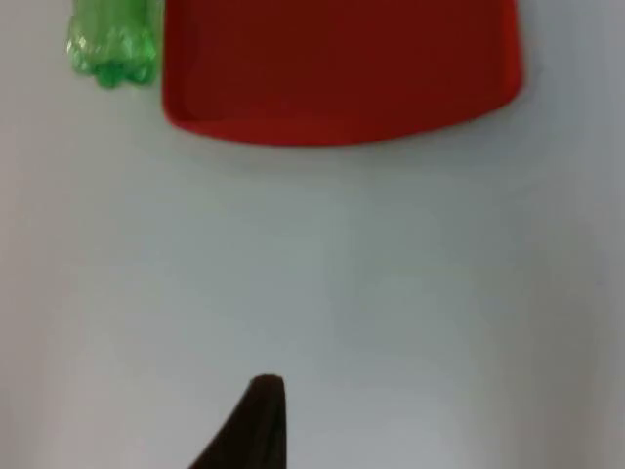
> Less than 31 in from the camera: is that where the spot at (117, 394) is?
Yes.
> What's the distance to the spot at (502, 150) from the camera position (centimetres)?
39.2 cm.
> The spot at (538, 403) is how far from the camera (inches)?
14.0 in.
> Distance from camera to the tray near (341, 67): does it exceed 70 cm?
No.
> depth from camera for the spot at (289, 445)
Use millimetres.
382 mm.
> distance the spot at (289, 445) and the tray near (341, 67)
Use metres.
0.260 m.
